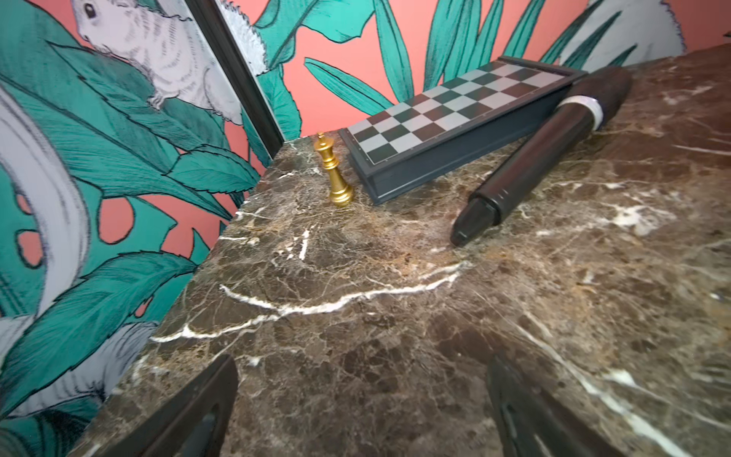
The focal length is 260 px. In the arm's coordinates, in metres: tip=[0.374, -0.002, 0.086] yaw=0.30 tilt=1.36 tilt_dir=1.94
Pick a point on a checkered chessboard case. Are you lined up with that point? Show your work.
Checkered chessboard case: at (486, 108)
Going straight down, the gripper lands at: (397, 427)
Error right in the image ~ 0.132 m
Error up in the image ~ 0.242 m
Image right, in the arm's axes = (cos(yaw), sin(yaw)) = (cos(0.30), sin(0.30)) = (0.955, 0.296)
Image up, in the arm's axes = (-sin(yaw), cos(yaw)) = (-0.296, 0.955)
Move = error right * image right + error up * image up = 0.132 * (0.955, 0.296) + 0.242 * (-0.296, 0.955) = (0.054, 0.270) m
Target = tip + move = (0.374, -0.002) + (0.054, 0.270) = (0.428, 0.268) m
Length of the move = sqrt(0.054**2 + 0.270**2) = 0.275 m
Lined up (within 0.02 m)? 0.275 >= 0.02, so no
